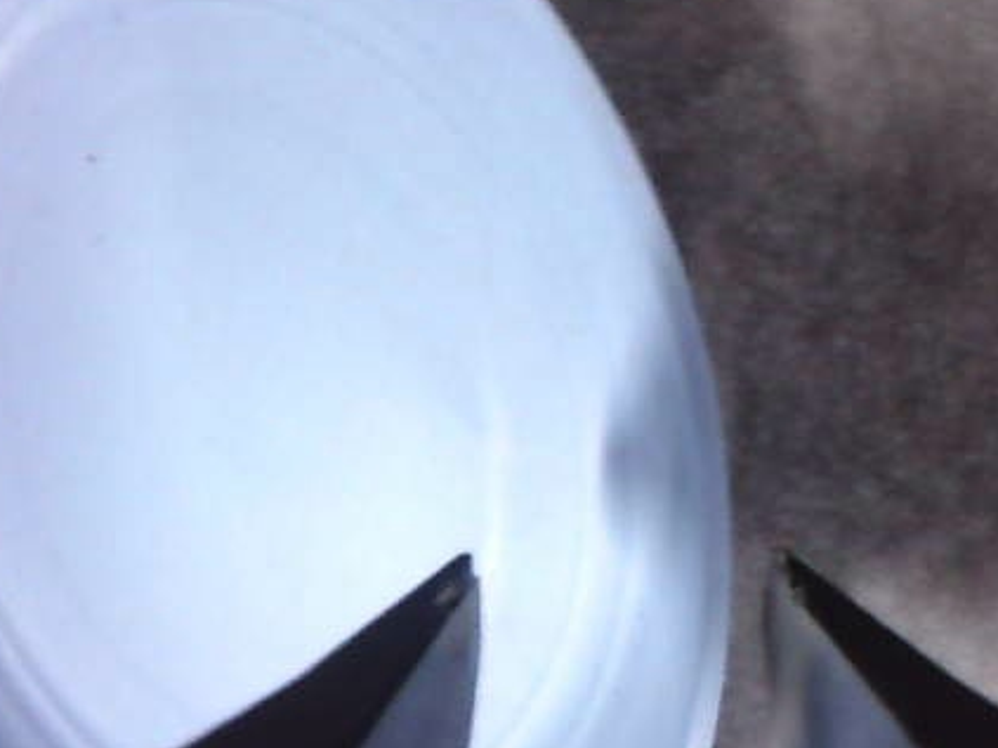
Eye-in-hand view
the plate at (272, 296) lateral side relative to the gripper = left
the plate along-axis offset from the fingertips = 3.9 cm
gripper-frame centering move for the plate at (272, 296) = left 5.0 cm and up 2.9 cm
